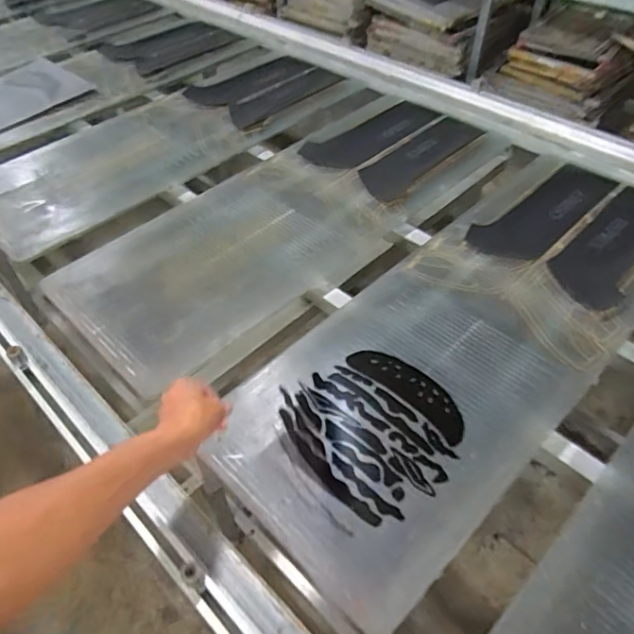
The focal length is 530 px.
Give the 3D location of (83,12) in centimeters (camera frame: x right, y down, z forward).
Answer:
(-90.9, -118.2, 204.5)

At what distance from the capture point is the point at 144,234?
3.687 ft

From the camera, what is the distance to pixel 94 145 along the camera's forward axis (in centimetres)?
139.7

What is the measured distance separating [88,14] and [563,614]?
2.354 m

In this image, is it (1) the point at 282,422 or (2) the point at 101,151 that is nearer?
(1) the point at 282,422

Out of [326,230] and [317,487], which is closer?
[317,487]

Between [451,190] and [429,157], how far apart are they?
0.094 meters

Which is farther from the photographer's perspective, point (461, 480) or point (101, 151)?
point (101, 151)

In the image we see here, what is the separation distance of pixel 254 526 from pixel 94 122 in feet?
4.039

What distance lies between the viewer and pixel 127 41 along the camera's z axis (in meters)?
1.913

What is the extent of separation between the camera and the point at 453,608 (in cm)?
133.1

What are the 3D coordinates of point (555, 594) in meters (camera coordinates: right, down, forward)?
(0.286, 0.335, 0.656)

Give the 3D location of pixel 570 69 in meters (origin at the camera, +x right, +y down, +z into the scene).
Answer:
(1.022, -1.004, 2.221)

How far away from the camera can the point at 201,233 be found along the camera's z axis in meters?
1.128

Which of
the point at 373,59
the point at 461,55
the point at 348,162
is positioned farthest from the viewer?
the point at 461,55

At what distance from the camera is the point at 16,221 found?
118.4 centimetres

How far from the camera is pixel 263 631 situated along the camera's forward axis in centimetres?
63.0

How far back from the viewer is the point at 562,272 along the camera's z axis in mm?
1033

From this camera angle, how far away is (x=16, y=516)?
1.449ft

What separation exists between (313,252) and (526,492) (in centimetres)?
96.5

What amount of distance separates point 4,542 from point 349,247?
811 millimetres

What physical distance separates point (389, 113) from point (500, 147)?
303 millimetres

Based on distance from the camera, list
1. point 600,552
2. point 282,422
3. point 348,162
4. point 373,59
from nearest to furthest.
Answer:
point 600,552 → point 282,422 → point 348,162 → point 373,59
